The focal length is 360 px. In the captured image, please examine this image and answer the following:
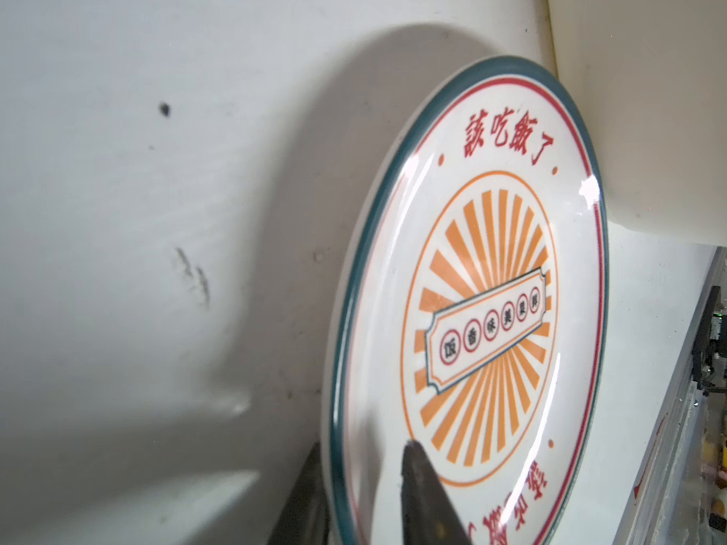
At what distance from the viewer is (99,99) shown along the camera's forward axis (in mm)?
55

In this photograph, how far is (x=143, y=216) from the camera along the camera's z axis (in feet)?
0.201

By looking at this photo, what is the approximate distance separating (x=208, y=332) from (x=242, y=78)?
0.047 metres

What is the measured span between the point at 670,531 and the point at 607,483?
0.302m

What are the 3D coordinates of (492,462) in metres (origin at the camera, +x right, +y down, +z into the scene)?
(0.050, 0.068, 0.145)

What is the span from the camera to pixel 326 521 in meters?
0.086

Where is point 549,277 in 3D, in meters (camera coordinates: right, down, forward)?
(0.082, 0.001, 0.159)

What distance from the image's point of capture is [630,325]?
11.64 inches

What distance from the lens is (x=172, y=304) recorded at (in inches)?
2.63

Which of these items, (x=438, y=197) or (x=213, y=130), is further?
(x=438, y=197)

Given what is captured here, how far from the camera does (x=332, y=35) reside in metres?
0.081

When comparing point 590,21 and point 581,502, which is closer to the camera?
point 590,21

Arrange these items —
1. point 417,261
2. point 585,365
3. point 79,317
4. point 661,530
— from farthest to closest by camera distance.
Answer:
point 661,530
point 585,365
point 417,261
point 79,317

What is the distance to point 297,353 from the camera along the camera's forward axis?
8.8cm

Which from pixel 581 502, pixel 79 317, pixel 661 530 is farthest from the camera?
pixel 661 530

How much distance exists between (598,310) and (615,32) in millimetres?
118

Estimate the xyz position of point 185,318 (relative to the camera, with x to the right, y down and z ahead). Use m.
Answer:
(-0.033, 0.008, 0.069)

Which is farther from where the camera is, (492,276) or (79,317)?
(492,276)

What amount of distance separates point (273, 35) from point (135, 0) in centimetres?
2.4

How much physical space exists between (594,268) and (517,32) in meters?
0.108

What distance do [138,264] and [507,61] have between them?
0.107 metres

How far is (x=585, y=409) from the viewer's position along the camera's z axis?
18.5 cm

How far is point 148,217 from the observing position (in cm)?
6.2
